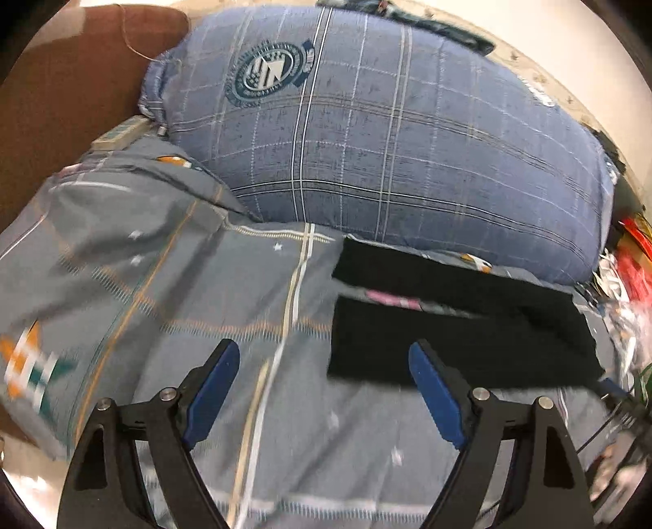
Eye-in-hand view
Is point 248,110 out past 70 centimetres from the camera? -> No.
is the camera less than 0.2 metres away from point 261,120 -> No.
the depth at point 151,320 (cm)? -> 23.8 centimetres.
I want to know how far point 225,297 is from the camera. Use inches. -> 12.3 inches.
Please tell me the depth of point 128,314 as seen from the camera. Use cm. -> 21.0 centimetres.
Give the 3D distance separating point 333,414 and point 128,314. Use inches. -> 9.6 inches.
